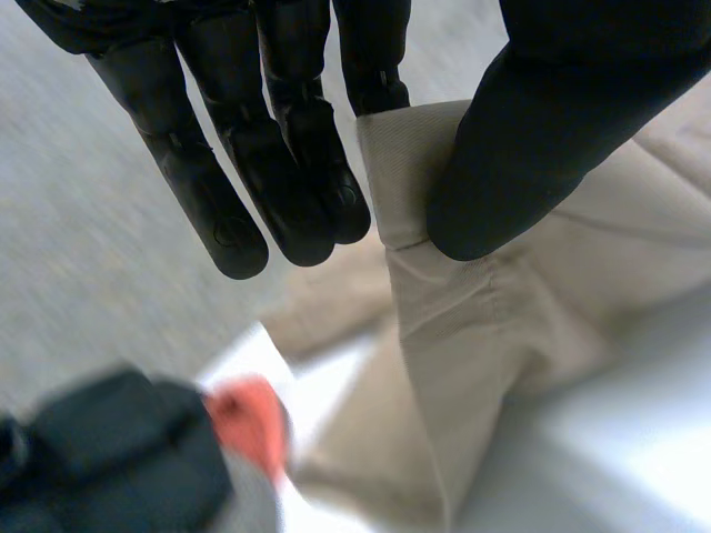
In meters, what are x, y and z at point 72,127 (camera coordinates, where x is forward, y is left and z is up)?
(0.525, 0.345, 0.174)

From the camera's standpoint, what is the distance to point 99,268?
55.2 cm

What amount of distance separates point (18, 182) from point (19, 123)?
6.8 centimetres

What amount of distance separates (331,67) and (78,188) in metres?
0.38

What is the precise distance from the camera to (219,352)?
616mm

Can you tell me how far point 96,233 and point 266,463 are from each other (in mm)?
411

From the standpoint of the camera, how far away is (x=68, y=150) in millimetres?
526

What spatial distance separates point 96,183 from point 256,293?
24.5cm

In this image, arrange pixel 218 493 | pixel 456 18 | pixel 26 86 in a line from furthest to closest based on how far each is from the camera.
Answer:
pixel 456 18, pixel 26 86, pixel 218 493

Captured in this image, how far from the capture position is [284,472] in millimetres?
285

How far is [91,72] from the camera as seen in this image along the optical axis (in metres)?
0.53

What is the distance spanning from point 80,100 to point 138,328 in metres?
0.29

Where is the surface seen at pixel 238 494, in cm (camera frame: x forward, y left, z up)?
(26.9, 7.3, -13.9)

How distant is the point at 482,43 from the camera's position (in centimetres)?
71.1

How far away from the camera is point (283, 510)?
0.26 metres

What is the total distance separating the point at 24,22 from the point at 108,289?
32.2 centimetres

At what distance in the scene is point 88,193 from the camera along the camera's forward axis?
53.8cm

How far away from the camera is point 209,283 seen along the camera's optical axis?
60.1cm

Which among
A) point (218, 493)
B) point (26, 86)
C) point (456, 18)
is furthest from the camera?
point (456, 18)

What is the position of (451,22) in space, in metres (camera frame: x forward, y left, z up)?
(0.688, -0.151, 0.394)

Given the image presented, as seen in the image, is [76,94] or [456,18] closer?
[76,94]

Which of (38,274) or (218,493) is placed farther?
(38,274)
